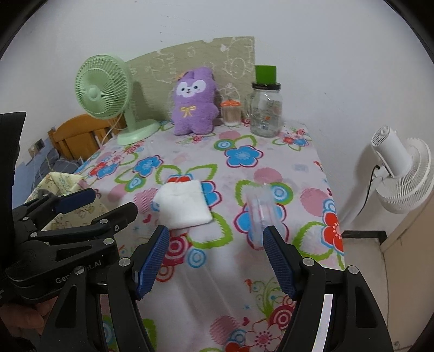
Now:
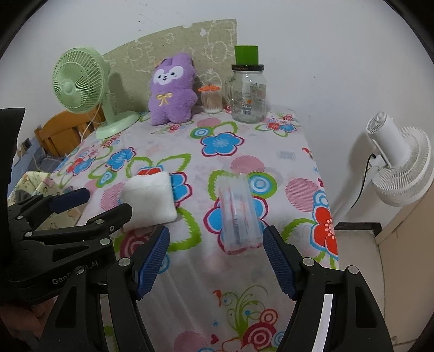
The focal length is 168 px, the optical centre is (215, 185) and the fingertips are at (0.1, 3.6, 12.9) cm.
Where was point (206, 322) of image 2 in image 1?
[239, 307]
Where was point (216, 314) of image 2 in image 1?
[247, 299]
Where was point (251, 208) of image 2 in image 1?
[274, 212]
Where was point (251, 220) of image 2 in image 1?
[275, 222]
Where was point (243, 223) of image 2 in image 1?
[269, 224]
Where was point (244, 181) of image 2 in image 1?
[268, 190]
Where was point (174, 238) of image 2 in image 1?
[208, 238]
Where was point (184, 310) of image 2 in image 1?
[220, 297]
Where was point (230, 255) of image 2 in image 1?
[258, 250]
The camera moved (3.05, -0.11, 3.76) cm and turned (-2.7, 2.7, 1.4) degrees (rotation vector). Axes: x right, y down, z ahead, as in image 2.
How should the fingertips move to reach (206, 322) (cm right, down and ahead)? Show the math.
Same point in image 1: (239, 307)
Lens distortion: too large to triangulate
Depth ~ 11.5 cm
Right of the camera ~ -0.8 cm
Down from the camera ~ 12.7 cm
From the fingertips = (right, down, depth) - fingertips = (-0.8, 12.7, 11.5) - (0.1, 3.6, 12.9) = (-0.9, 9.1, -1.4) cm
Between the fingers? no
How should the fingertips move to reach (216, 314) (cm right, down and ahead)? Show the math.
Same point in image 1: (247, 299)
Lens distortion: too large to triangulate
Depth ~ 12.1 cm
Right of the camera ~ 0.1 cm
Down from the camera ~ 12.0 cm
From the fingertips = (right, down, depth) - fingertips = (0.1, 12.0, 12.1) - (0.1, 3.6, 12.9) = (0.0, 8.4, -0.8) cm
Between the fingers? no
